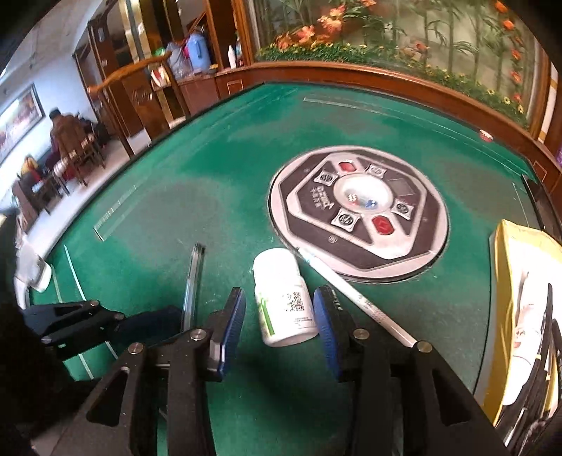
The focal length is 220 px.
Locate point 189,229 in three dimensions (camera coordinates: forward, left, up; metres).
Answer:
(0.206, 0.092, 0.007)

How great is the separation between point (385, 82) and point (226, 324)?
1227 millimetres

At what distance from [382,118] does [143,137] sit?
10.325ft

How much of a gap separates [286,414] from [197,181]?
0.264 metres

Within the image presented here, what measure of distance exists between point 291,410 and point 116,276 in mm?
208

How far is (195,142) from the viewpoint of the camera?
334mm

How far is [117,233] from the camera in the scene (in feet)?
0.723

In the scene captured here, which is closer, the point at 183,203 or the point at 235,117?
the point at 183,203

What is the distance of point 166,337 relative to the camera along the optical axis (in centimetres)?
12.8

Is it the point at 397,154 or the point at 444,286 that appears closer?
the point at 444,286

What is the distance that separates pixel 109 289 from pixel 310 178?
252 millimetres

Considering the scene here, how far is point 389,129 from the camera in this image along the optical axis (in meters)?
0.298

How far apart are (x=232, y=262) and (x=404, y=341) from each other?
147 mm

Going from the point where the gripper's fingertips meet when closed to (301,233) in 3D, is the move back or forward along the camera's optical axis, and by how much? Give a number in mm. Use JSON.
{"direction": "forward", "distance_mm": 58}

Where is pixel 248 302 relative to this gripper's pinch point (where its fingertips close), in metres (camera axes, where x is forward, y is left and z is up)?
(0.025, 0.024, -0.013)

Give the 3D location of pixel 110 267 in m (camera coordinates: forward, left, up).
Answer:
(0.188, 0.193, -0.036)

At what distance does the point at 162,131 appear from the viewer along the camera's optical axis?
2.972ft

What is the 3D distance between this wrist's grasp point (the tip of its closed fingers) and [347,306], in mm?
51

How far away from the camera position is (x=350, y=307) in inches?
5.57

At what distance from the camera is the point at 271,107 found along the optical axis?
1.287 feet

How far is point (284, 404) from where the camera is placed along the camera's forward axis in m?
0.106

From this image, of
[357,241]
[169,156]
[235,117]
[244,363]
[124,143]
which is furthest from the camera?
[124,143]

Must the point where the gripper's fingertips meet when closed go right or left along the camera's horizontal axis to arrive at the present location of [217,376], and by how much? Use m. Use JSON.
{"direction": "left", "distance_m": 0.023}

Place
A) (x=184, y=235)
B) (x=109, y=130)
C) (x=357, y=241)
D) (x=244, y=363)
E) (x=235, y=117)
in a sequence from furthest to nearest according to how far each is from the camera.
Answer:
(x=109, y=130) → (x=235, y=117) → (x=184, y=235) → (x=357, y=241) → (x=244, y=363)

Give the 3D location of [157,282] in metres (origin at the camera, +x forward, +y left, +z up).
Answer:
(0.172, 0.112, -0.043)

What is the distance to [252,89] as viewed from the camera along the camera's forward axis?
51.7 cm

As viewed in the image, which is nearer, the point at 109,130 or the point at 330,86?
the point at 330,86
